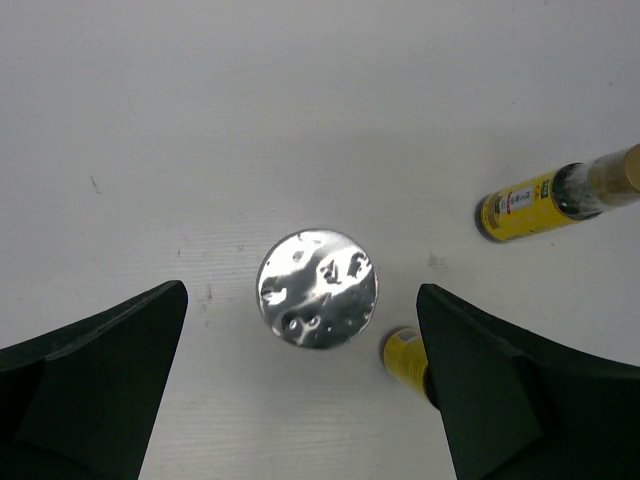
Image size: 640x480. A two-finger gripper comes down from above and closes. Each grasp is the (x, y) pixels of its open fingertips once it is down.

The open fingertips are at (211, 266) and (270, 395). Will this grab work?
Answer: No

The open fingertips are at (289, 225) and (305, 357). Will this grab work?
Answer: Yes

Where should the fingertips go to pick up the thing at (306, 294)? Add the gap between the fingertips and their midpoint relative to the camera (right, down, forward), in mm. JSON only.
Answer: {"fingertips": [[307, 217], [319, 362]], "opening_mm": 77, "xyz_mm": [-1, 22, 209]}

